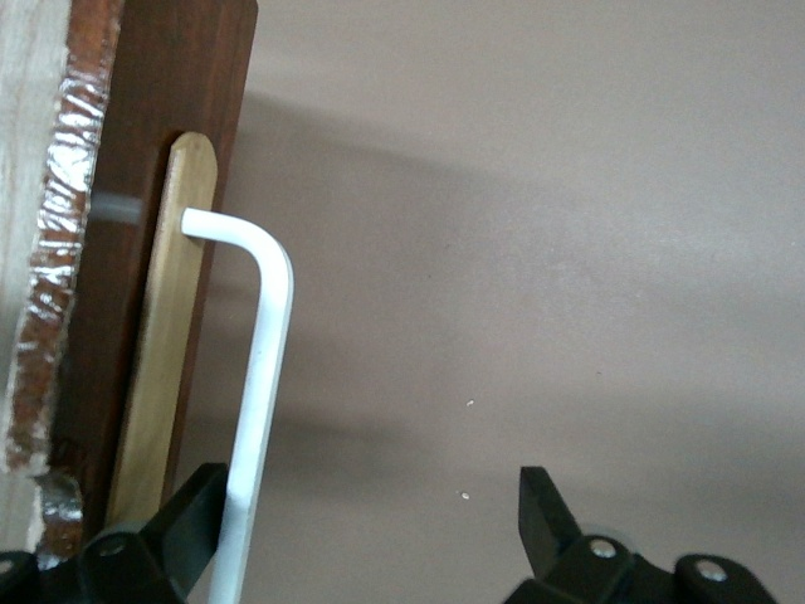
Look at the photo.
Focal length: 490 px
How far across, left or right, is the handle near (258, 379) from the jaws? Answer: 28 millimeters to the left to line up with the handle near (258, 379).
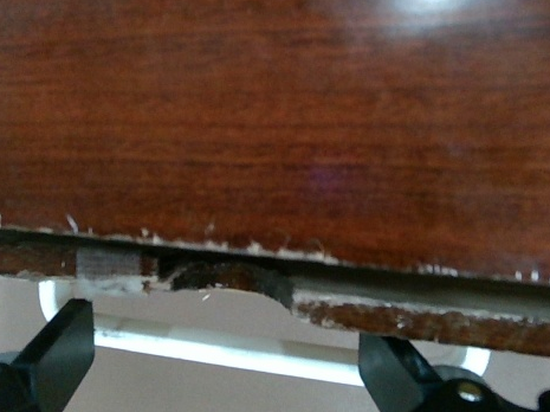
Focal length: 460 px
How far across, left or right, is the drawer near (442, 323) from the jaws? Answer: 52 millimeters to the right to line up with the drawer near (442, 323).
